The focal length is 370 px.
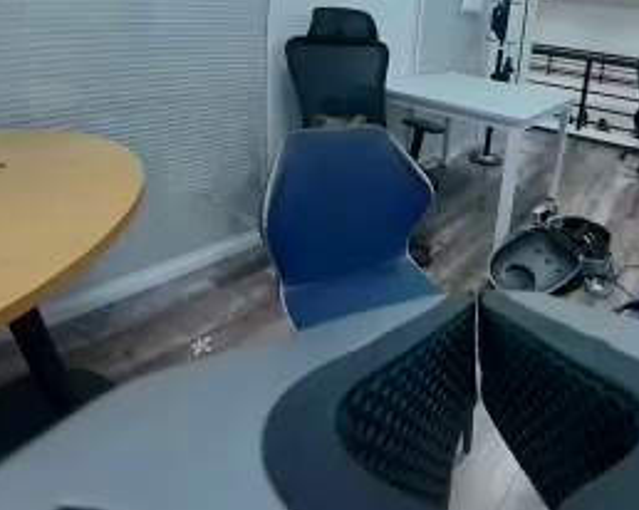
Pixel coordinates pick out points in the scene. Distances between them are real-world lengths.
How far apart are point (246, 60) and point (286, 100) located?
0.27 metres

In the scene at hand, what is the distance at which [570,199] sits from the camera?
6.966 ft

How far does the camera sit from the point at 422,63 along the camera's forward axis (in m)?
2.10

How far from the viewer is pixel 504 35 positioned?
2166mm

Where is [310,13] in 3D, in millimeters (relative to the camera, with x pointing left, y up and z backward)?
(106, 1057, -1509)

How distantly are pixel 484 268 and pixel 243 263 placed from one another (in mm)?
1090

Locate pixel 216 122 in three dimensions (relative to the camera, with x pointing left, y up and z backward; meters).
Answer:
(0.441, 0.509, -1.542)

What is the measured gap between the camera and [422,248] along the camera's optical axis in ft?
5.68

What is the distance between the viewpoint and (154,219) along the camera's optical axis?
1593 mm

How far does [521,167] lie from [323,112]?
1895 mm

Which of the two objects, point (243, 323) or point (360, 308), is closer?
point (360, 308)

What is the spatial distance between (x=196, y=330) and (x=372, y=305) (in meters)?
0.81

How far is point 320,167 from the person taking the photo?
92.2cm

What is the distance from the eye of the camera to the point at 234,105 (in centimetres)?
154.8

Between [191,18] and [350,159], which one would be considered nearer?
[350,159]

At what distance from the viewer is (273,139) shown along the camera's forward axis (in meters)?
1.74

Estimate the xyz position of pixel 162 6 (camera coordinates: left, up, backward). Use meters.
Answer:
(0.617, 0.795, -1.172)

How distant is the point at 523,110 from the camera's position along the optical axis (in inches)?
55.56

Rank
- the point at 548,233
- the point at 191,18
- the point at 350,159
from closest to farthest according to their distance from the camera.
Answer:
the point at 350,159, the point at 191,18, the point at 548,233

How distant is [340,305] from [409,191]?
338 mm

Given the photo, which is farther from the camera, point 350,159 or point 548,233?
point 548,233

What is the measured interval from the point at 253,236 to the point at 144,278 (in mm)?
523

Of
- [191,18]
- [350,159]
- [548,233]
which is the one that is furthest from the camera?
[548,233]
